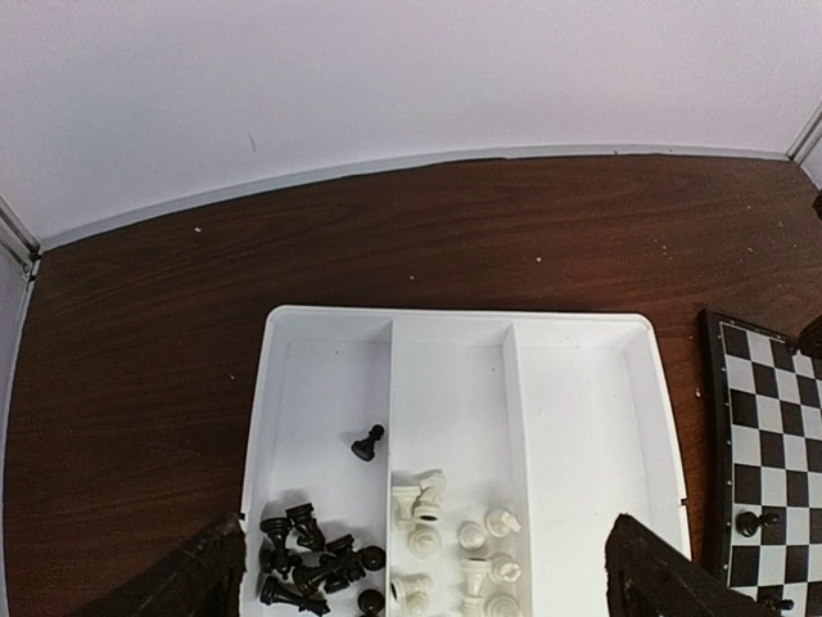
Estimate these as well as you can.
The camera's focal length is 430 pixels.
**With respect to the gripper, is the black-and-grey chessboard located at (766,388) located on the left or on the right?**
right

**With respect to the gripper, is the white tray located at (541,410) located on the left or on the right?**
right

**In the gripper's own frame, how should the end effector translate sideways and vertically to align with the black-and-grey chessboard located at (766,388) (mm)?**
294 to the right; 86 down

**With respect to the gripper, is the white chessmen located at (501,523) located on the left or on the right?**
right

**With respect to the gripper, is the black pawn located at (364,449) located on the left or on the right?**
left

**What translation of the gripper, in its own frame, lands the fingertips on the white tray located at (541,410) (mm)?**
80 to the right; 90 down; 176 forward

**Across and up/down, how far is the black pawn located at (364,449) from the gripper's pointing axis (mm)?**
39 to the left; 93 down

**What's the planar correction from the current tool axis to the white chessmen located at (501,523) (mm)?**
44 to the right; 115 down

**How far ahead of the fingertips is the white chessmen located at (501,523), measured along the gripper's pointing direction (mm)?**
99

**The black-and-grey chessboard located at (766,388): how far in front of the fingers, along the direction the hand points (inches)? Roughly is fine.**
7

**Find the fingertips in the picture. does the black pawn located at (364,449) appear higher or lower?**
higher

